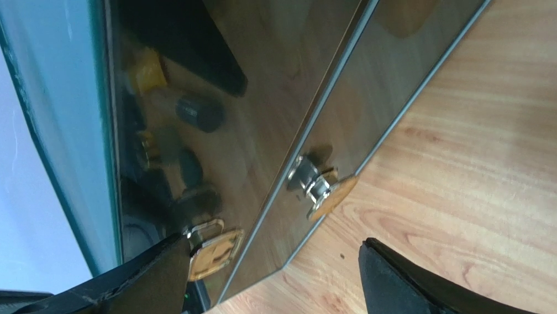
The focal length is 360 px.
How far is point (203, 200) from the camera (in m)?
0.14
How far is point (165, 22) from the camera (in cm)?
7.5
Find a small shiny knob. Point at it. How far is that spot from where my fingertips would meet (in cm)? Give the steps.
Where the fingertips would meet: at (276, 239), depth ~ 14.9 cm
Small shiny knob: at (325, 189), depth ~ 20.1 cm
Ahead = object depth - fingertip depth = 20.1 - 14.9 = 5.2 cm
Right of the fingertips ~ 2.7 cm
Down from the fingertips ~ -2.2 cm
Total distance = sqrt(ahead**2 + right**2 + down**2) = sqrt(5.2**2 + 2.7**2 + (-2.2)**2) = 6.3 cm
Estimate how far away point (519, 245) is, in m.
0.18
